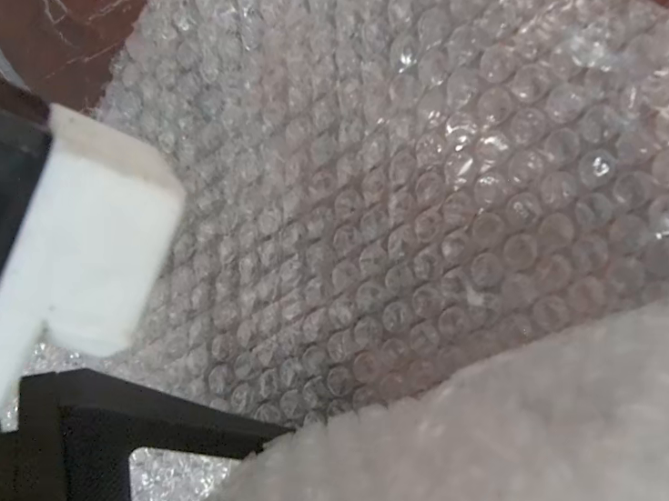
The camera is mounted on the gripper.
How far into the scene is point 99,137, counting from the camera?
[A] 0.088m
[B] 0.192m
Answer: A
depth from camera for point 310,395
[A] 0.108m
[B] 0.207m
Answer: B
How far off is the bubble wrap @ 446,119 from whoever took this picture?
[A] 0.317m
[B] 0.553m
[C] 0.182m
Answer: C
